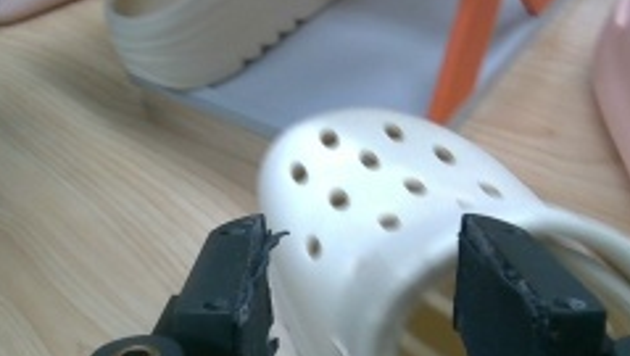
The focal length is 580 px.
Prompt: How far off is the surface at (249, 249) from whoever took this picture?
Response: 9.2cm

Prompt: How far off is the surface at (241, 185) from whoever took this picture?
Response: 30.6cm

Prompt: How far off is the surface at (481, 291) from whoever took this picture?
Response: 9.0cm

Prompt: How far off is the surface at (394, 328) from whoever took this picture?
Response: 14.3cm

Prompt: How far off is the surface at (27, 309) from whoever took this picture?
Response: 28.1cm

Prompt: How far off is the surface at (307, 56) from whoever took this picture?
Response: 35.8cm

